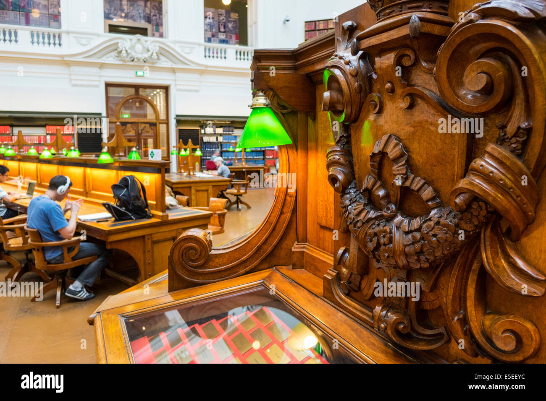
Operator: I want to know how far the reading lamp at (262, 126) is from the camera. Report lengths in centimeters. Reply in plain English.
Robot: The reading lamp at (262, 126) is at a depth of 218 cm.
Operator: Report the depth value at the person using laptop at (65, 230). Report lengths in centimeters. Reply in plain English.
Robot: From where the picture was taken, the person using laptop at (65, 230) is about 452 cm away.
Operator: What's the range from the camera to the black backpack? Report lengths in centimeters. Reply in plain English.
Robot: The black backpack appears at a camera distance of 488 cm.
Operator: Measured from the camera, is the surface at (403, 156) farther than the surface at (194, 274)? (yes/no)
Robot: No.
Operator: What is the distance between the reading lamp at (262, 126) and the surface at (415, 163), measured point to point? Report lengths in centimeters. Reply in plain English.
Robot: Between the reading lamp at (262, 126) and the surface at (415, 163), the distance is 86 cm.
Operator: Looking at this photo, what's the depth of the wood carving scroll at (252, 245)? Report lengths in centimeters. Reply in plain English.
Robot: The wood carving scroll at (252, 245) has a depth from the camera of 230 cm.
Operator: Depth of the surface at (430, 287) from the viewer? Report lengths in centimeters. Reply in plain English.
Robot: The surface at (430, 287) appears at a camera distance of 149 cm.
